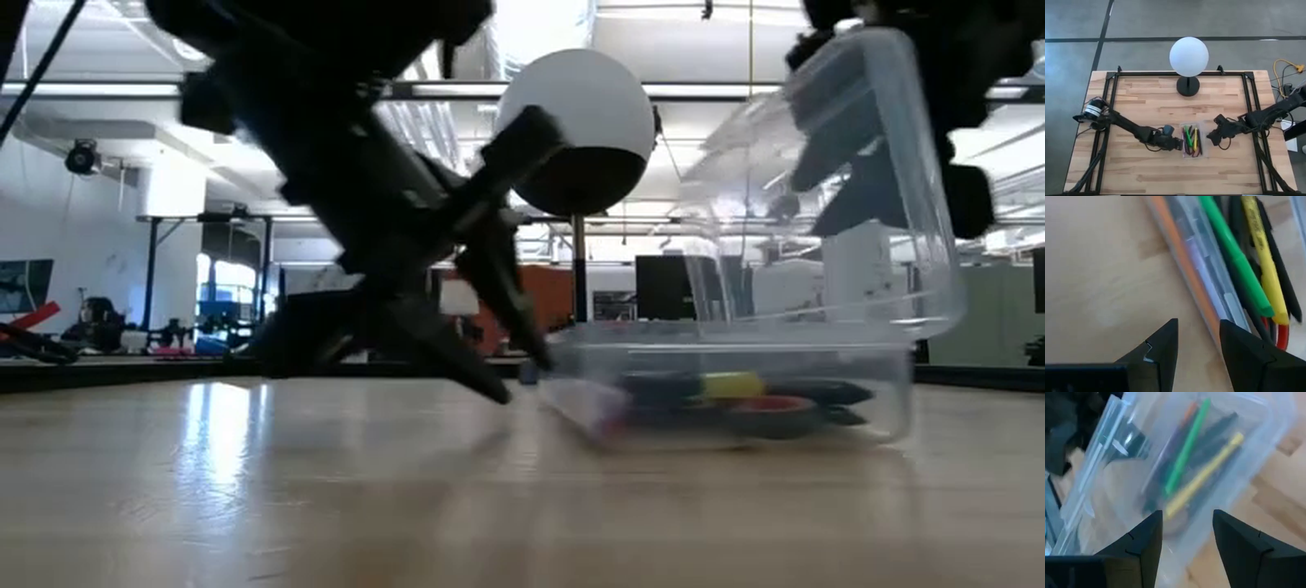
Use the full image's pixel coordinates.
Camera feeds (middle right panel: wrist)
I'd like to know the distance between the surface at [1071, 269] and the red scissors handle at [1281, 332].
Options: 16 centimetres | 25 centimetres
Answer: 16 centimetres
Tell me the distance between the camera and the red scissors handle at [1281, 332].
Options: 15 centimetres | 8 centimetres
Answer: 15 centimetres
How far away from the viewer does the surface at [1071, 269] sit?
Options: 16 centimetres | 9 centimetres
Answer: 9 centimetres
